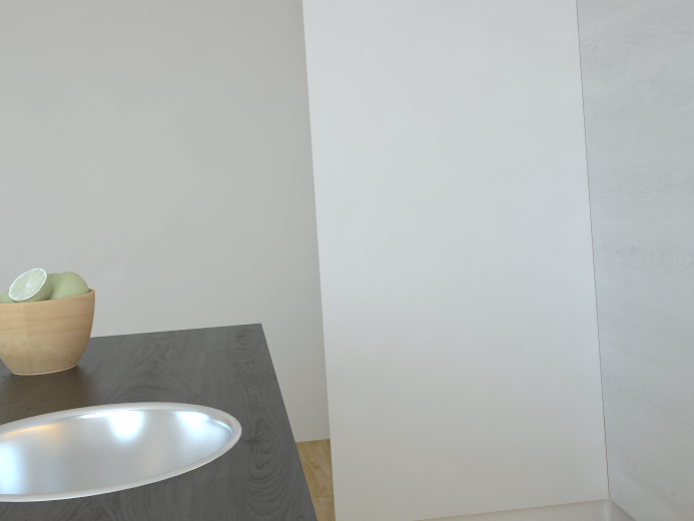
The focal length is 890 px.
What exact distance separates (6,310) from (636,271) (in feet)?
6.38

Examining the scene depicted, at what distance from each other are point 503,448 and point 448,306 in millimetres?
528

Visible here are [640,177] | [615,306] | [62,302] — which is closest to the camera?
[62,302]

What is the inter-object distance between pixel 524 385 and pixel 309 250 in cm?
153

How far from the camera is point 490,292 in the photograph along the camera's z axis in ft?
10.1

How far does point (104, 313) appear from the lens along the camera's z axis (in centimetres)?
424

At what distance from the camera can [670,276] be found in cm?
261

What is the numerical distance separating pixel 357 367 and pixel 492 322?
0.49m

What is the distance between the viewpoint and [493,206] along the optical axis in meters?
3.07

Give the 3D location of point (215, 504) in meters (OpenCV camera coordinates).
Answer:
(-0.14, 0.25, 0.96)

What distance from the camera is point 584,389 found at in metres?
3.17

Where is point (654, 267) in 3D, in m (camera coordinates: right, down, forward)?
(0.92, 0.02, 2.70)

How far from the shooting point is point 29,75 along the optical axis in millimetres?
4096

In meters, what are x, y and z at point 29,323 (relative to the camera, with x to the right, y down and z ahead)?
(-0.58, 0.11, 1.62)

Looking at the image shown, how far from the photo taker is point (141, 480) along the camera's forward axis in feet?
3.39

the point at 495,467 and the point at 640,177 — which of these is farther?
the point at 495,467

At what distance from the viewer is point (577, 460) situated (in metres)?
3.19

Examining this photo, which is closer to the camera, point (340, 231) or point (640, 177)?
point (640, 177)

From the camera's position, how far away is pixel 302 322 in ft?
14.4

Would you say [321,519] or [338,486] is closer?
[338,486]

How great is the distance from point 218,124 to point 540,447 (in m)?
2.12

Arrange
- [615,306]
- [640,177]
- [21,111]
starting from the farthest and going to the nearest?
1. [21,111]
2. [615,306]
3. [640,177]
